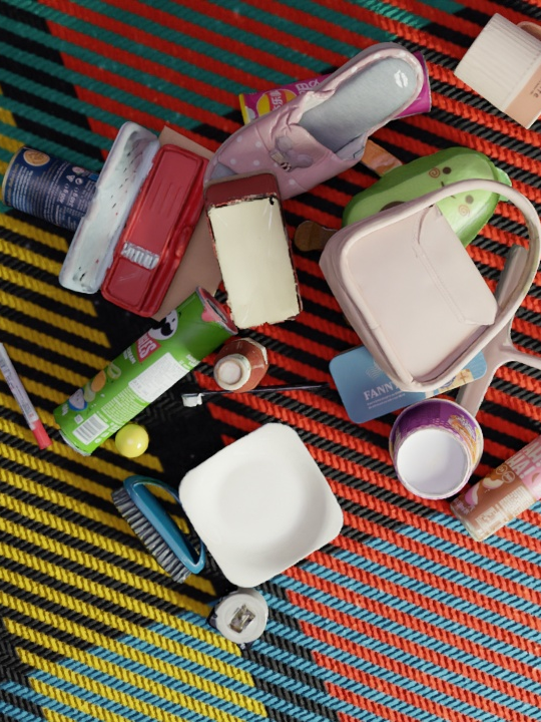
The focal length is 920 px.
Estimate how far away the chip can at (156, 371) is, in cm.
108.3
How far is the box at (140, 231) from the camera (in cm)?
105.6
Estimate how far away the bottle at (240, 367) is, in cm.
101.5
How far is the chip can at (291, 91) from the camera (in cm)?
105.3
